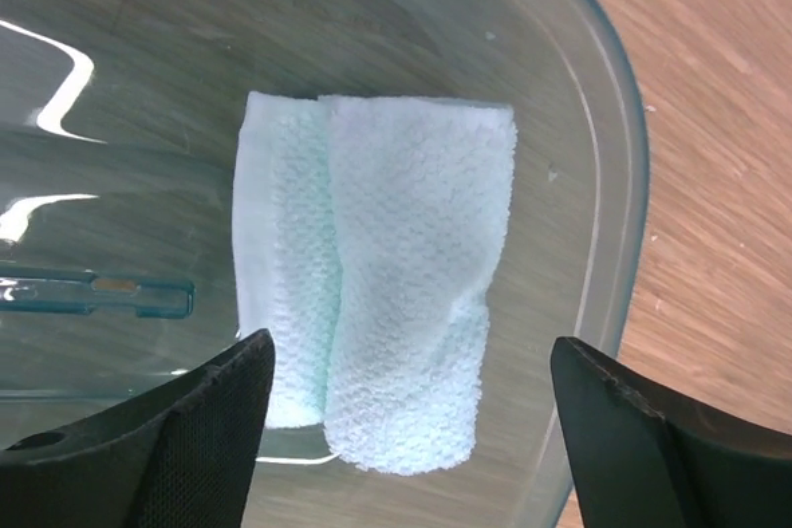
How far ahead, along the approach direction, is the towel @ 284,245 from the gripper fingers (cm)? Roughly 3.7 centimeters ahead of the tips.
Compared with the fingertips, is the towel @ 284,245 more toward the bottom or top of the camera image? The towel @ 284,245 is closer to the top edge than the fingertips.
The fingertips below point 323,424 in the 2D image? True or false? False.
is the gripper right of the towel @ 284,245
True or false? true
